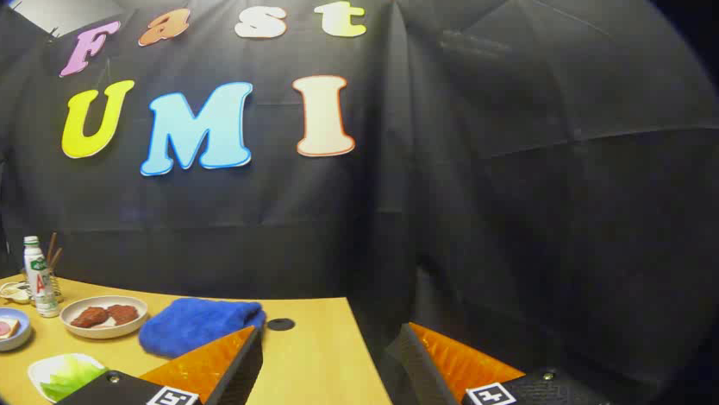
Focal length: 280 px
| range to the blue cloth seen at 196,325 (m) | 0.312 |
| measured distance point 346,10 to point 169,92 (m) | 0.713 |
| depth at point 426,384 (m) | 0.090 |
